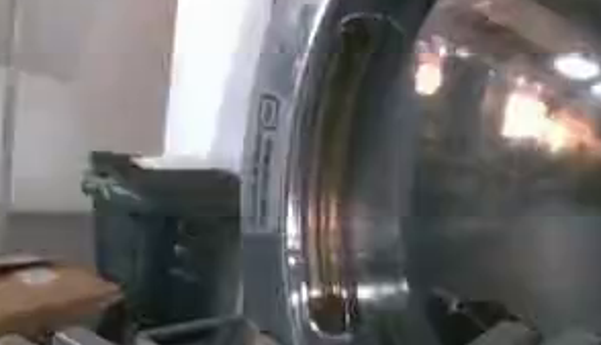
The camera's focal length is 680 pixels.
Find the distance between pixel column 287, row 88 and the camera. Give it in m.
0.425 m

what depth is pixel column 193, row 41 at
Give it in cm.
198.8 cm

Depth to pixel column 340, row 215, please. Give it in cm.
44.4 cm

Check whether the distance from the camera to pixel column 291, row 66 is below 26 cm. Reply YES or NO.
NO

